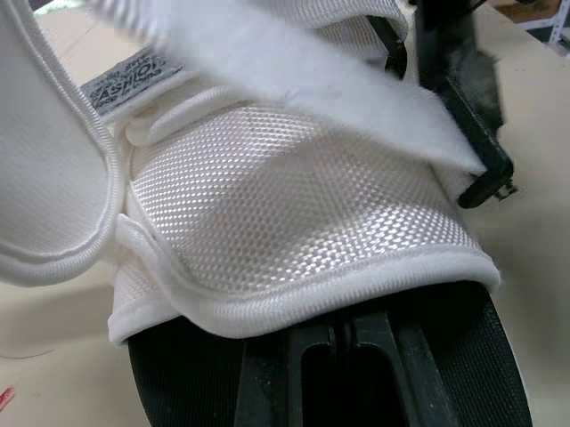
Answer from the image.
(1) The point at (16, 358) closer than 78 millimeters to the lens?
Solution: No.
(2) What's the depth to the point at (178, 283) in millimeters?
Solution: 72 millimeters.
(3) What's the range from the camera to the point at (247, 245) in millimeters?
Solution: 68 millimeters.
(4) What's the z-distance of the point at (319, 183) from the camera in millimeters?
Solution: 74 millimeters.
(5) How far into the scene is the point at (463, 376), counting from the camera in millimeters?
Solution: 71 millimeters.
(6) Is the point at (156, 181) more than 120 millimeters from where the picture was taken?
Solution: No.
